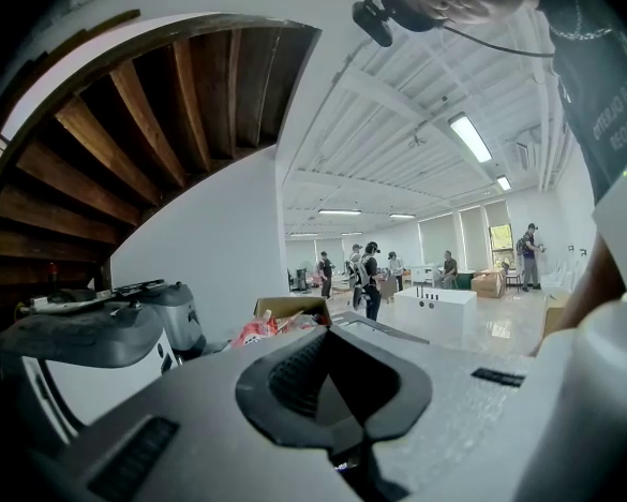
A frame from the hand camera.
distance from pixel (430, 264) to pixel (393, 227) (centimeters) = 183.5
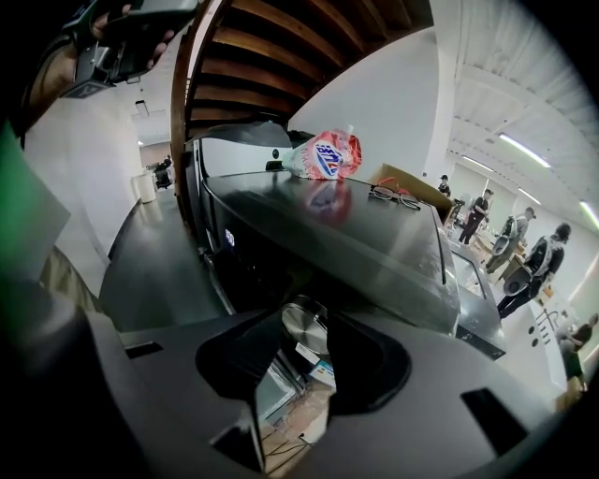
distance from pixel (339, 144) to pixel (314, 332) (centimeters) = 51.7
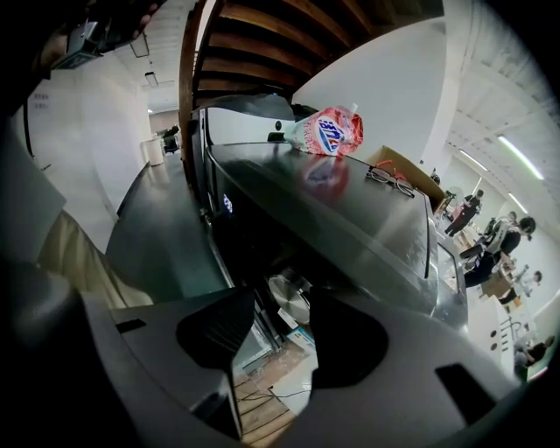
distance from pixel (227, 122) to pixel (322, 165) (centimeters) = 56.8
